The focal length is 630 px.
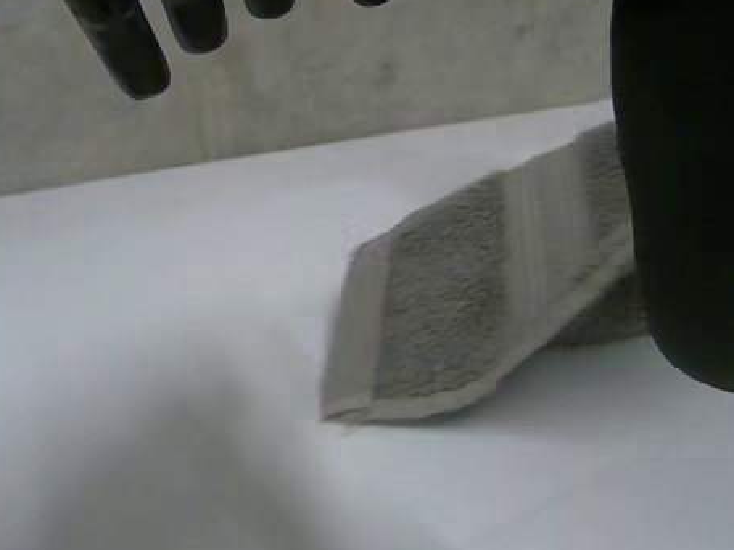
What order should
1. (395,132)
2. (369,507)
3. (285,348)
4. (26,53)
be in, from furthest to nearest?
(395,132), (26,53), (285,348), (369,507)

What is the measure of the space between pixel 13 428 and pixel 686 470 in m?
0.281

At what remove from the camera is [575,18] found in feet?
2.679

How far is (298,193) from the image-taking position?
0.538 meters

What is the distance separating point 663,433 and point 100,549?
0.760ft

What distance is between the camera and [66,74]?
567mm

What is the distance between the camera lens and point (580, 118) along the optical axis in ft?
2.660

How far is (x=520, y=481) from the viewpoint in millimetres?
254

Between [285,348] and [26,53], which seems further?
[26,53]

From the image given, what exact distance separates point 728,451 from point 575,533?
91 mm

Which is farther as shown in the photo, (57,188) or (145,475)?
(57,188)

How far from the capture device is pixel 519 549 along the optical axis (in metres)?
0.227

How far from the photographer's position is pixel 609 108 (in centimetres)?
85.1

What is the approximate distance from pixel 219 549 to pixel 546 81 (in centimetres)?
75.9

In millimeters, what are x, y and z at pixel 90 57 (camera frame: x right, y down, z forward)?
(-250, -198, 571)

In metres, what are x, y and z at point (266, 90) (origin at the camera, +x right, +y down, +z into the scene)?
(-0.105, -0.193, 0.657)

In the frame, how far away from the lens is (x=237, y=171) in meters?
0.611

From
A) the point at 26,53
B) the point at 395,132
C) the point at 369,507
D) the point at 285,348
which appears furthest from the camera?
the point at 395,132

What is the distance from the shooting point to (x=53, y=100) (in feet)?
1.868

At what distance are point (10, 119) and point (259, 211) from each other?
25.1 centimetres

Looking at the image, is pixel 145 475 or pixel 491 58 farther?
pixel 491 58

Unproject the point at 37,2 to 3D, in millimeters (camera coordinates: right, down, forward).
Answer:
(-282, -234, 539)

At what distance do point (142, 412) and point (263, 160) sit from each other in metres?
0.408
